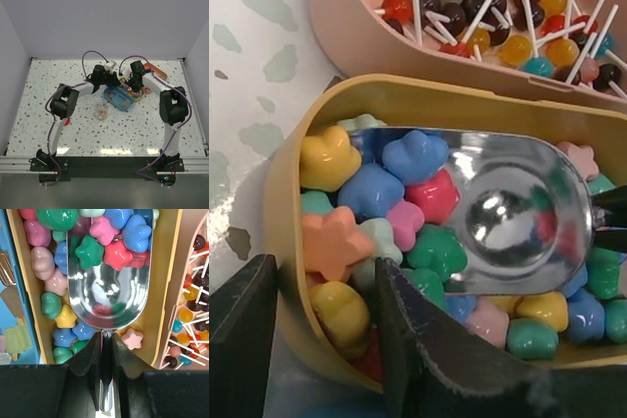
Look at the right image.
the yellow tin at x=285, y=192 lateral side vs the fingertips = Left.
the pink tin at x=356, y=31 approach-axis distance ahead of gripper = 8.3cm.
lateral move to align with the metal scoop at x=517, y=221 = 7.1cm right.
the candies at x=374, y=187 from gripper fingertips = 3.2cm.
